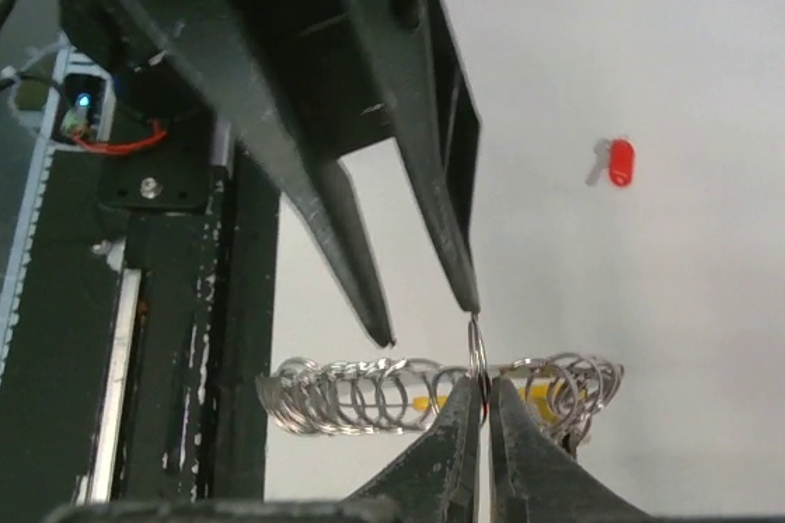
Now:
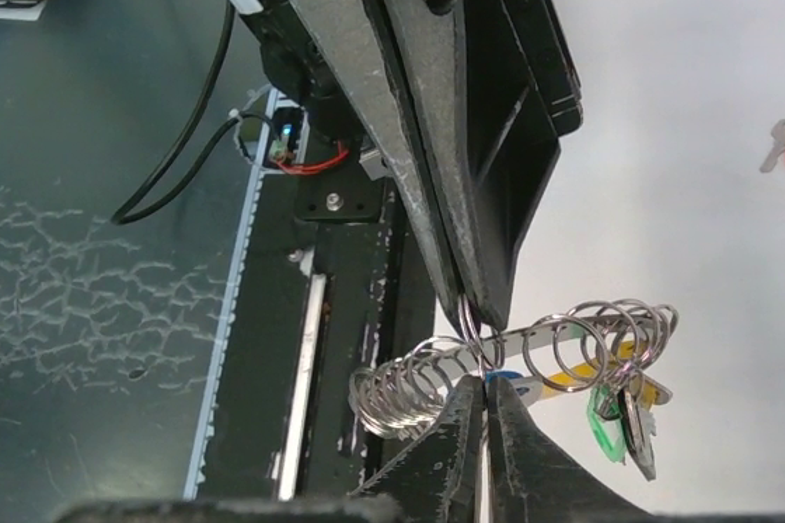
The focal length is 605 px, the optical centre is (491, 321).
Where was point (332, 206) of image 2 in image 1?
[148, 193]
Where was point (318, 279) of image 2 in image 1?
[132, 275]
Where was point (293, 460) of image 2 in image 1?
[105, 484]
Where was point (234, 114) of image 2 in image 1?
[9, 73]
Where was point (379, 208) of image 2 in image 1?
[205, 198]
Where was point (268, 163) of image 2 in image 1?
[59, 137]
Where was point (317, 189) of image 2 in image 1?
[126, 172]
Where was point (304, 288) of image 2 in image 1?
[114, 284]
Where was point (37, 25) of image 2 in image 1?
out of view
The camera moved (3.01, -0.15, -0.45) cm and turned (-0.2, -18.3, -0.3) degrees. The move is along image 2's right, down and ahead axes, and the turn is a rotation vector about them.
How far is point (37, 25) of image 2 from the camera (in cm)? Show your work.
Same point in image 1: out of view, so can't triangulate
Depth by eye ≈ 60.0 cm
